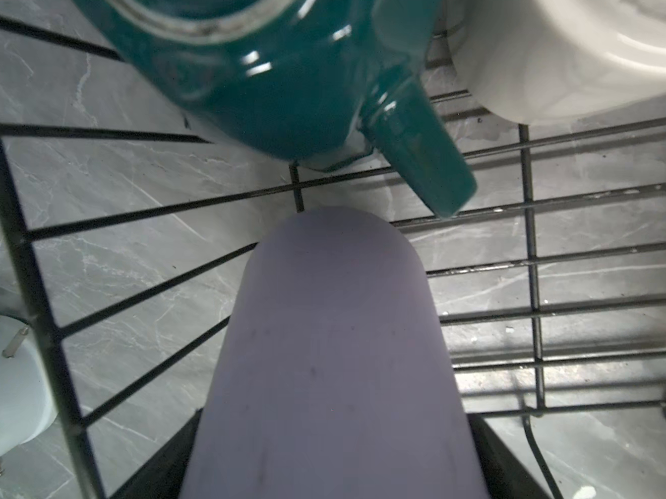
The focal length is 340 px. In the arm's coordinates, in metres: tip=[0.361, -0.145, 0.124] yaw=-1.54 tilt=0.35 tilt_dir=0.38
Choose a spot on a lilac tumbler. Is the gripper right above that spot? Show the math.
Lilac tumbler: pixel (335, 365)
Going straight down, the gripper lands at: (359, 308)
Error right in the image ≈ 0.002 m
Error up in the image ≈ 0.029 m, ignoring height (the point only appears below the landing spot because of the viewpoint)
Image right, in the arm's axes = (cos(yaw), sin(yaw)) = (cos(-1.54), sin(-1.54)) = (0.031, -1.000)
Image up, in the arm's axes = (-sin(yaw), cos(yaw)) = (1.000, 0.031)
Move = error right × image right + error up × image up = 0.002 × (0.031, -1.000) + 0.029 × (1.000, 0.031) = (0.029, -0.001) m
Goal = tip + move = (0.361, -0.145) + (0.029, -0.001) = (0.390, -0.146) m
Distance to move = √(0.029² + (-0.001)²) = 0.029 m
Lined up (within 0.02 m)? 0.029 ≥ 0.02, so no
